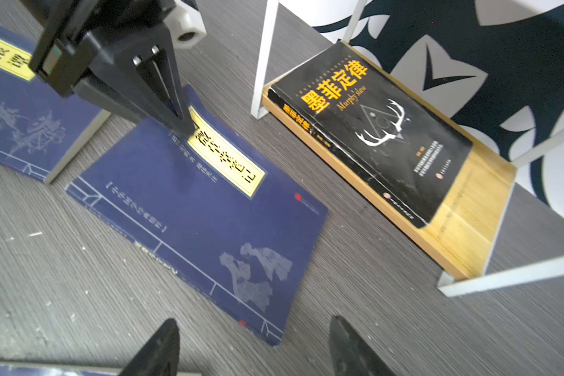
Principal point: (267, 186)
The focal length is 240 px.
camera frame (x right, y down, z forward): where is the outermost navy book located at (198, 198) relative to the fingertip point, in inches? [-1.8, -1.8, 4.0]
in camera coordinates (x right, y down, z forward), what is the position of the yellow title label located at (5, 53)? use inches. [-10.7, -5.7, 10.1]
